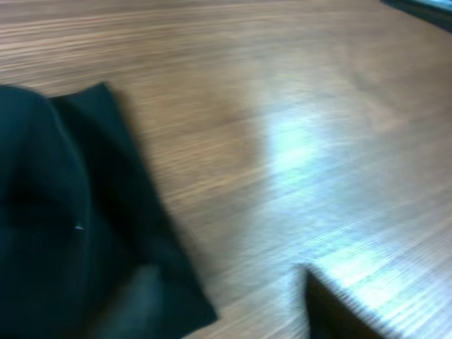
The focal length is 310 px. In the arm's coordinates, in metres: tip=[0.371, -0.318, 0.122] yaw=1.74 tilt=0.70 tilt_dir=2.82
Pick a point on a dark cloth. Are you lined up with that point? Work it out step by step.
Dark cloth: pixel (49, 222)
Where the gripper would land if lowered vertically: (157, 242)
Offset right in the picture ≈ -0.068 m
Offset up in the picture ≈ 0.014 m
Picture right, in the arm's axes = (cos(yaw), sin(yaw)) = (cos(1.74), sin(1.74)) = (-0.168, 0.986)
Picture up, in the arm's axes = (-sin(yaw), cos(yaw)) = (-0.986, -0.168)
Move = offset right * picture right + offset up * picture up = -0.068 * (-0.168, 0.986) + 0.014 * (-0.986, -0.168) = (-0.002, -0.069) m
New position = tip + move = (0.371, -0.318) + (-0.002, -0.069) = (0.369, -0.387) m
Distance to move = sqrt((-0.002)^2 + (-0.069)^2) = 0.069 m
Lined up (within 0.02 m)? 0.069 >= 0.02, so no
